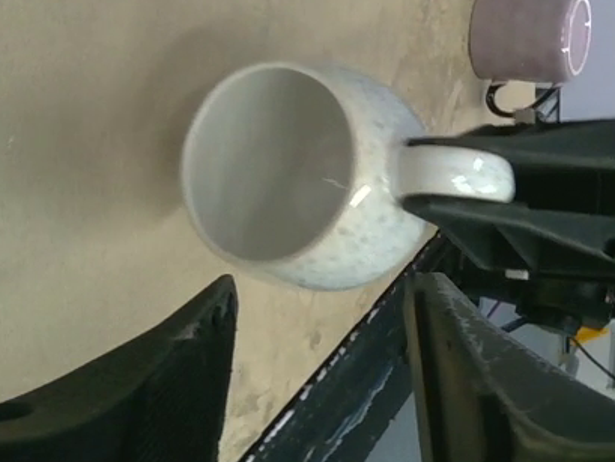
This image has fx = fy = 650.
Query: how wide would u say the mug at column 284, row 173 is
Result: 9.9 centimeters
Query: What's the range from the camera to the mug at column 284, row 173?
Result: 26.6 centimeters
